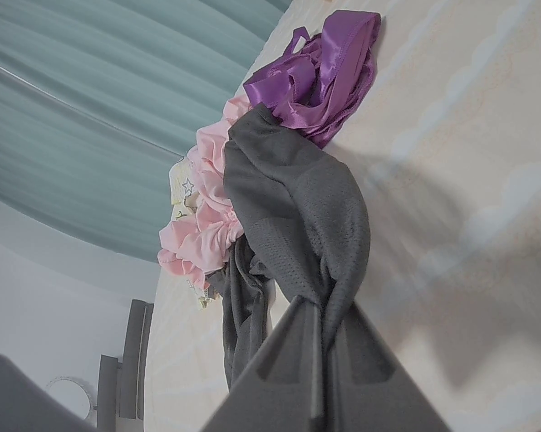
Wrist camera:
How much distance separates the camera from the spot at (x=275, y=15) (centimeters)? 107 cm
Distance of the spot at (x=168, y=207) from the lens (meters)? 2.13 m
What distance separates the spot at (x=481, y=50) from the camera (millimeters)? 86 mm
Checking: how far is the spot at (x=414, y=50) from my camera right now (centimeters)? 14 cm
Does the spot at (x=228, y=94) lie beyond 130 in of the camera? no
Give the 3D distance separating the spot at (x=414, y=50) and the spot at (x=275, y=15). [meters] 1.38 m
